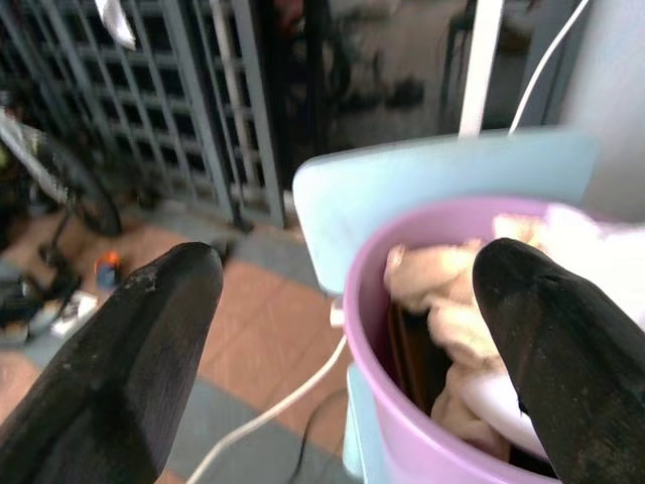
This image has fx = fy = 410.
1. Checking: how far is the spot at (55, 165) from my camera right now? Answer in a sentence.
From where the picture was taken, the spot at (55, 165) is about 1.221 m away.
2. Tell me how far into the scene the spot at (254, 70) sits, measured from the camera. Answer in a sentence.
The camera sees the spot at (254, 70) at a depth of 1.020 m.
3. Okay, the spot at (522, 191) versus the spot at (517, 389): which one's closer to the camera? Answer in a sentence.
For the spot at (522, 191) versus the spot at (517, 389), closer to the camera is the spot at (517, 389).
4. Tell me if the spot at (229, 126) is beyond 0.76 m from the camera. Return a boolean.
true
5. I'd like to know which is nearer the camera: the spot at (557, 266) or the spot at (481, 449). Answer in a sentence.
Between the spot at (557, 266) and the spot at (481, 449), the one more in the foreground is the spot at (557, 266).
